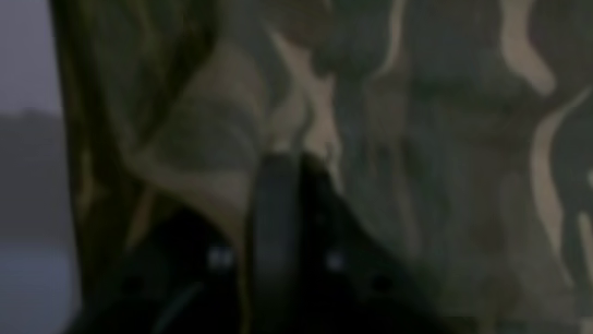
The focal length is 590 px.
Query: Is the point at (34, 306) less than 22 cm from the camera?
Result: yep
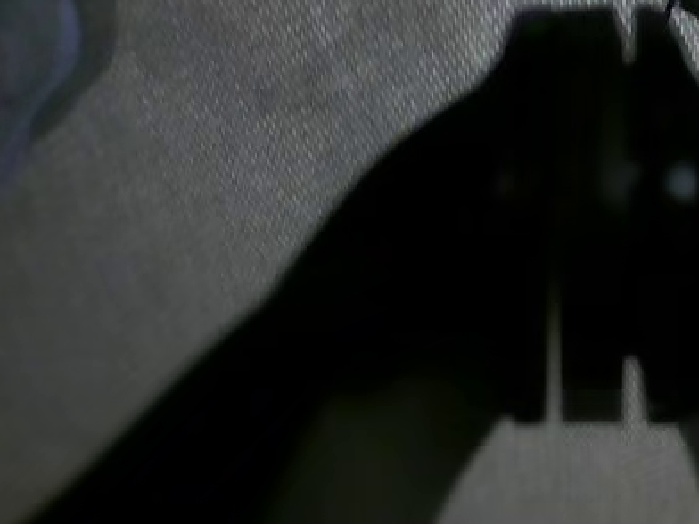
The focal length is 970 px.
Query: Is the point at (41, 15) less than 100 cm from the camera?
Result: yep
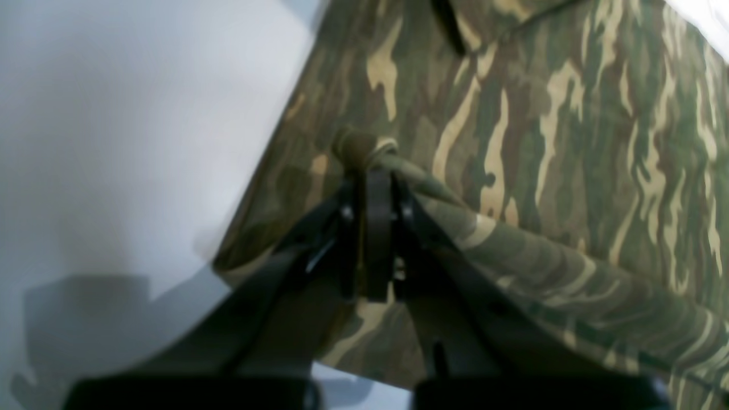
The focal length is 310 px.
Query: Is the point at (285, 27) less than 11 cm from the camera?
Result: nope
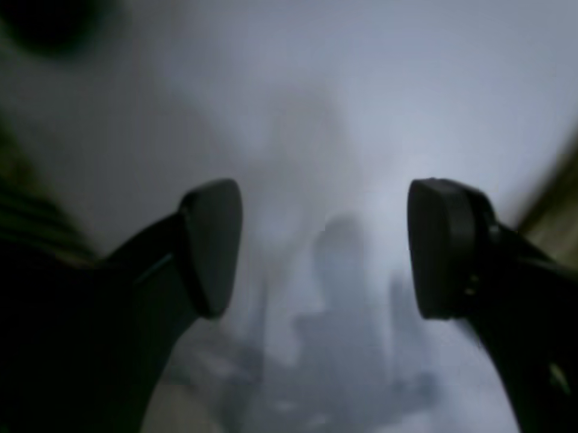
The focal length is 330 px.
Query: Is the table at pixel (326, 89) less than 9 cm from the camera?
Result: nope
